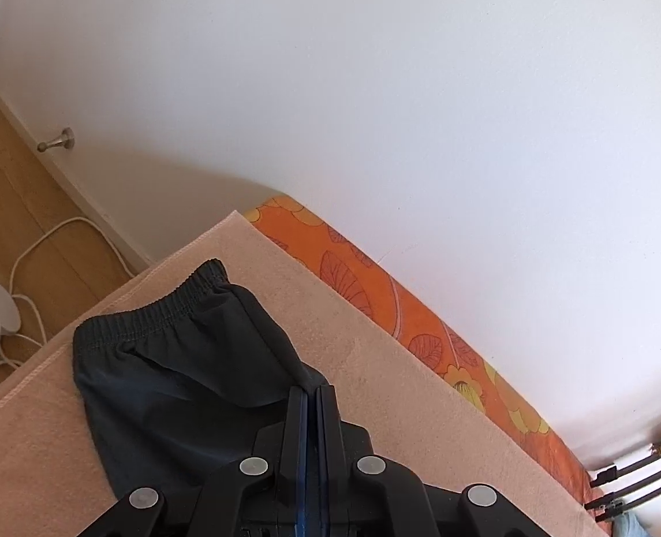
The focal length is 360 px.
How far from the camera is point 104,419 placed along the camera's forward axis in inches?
5.85

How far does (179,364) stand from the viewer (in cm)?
18.2

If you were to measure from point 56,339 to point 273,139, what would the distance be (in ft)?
0.962

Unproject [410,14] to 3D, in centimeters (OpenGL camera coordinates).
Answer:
(7.2, 22.5, -25.0)

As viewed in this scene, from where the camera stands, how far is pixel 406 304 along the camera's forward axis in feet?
1.217

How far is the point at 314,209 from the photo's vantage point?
394 millimetres

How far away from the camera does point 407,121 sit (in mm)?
306

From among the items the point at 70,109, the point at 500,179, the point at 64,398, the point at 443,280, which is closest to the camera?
the point at 64,398

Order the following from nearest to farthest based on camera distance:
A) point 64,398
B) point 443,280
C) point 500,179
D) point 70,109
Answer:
point 64,398, point 500,179, point 443,280, point 70,109

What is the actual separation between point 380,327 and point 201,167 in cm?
30.1

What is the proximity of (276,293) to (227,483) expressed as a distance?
0.218 metres

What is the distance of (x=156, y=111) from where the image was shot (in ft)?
1.352

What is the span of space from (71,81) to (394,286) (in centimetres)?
64.4

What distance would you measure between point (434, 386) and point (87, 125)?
2.156 ft

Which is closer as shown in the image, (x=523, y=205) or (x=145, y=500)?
(x=145, y=500)

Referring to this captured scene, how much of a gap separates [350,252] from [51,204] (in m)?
0.628

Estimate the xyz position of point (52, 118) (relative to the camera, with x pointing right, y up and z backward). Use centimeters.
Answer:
(-55.3, 32.6, -51.5)

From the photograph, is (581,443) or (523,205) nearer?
(523,205)

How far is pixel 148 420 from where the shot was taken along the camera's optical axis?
0.516ft

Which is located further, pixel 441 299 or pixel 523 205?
pixel 441 299

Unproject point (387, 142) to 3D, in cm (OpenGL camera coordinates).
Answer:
(5.4, 12.1, -32.5)

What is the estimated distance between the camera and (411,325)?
35.2 cm

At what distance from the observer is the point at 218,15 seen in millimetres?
312
